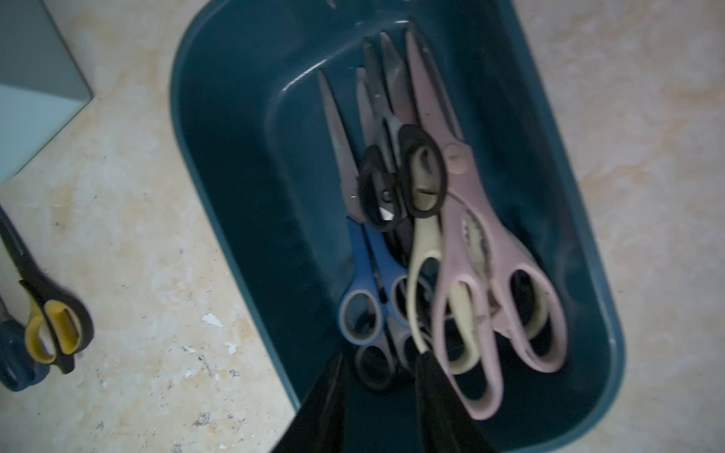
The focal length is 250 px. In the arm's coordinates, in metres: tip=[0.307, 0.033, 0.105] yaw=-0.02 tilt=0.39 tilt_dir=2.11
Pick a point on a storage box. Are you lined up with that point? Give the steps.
Storage box: pixel (188, 157)
Spot straight below the gripper: (389, 292)
Error right in the picture ~ -0.102 m
Error up in the picture ~ 0.077 m
Picture right, in the arm's axes = (cos(yaw), sin(yaw)) = (cos(-0.02), sin(-0.02)) = (1.000, -0.020)
Picture up, in the arm's axes = (-sin(yaw), cos(yaw)) = (0.020, 1.000)
Move = error right * picture right + error up * picture up = -0.102 * (1.000, -0.020) + 0.077 * (0.020, 1.000) = (-0.100, 0.079) m
Goal = tip + move = (0.307, 0.033) + (-0.100, 0.079) = (0.207, 0.112) m
Distance to move = sqrt((-0.100)**2 + 0.079**2) = 0.127 m
Lined up (within 0.02 m)? 0.127 >= 0.02, so no
